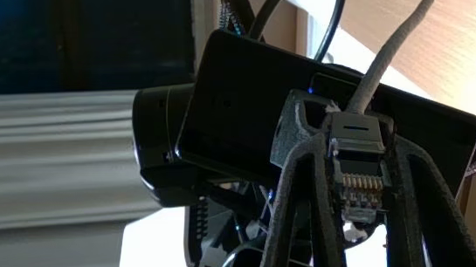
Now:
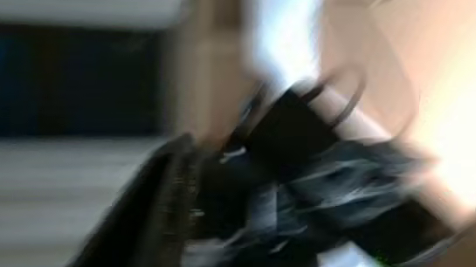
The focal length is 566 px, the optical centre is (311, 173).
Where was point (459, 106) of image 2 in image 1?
out of view
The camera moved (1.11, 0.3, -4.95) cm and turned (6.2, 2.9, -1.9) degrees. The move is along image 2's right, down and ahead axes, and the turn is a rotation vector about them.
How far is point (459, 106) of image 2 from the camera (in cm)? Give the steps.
Same point in image 1: out of view, so can't triangulate
Depth ≈ 70.0 cm
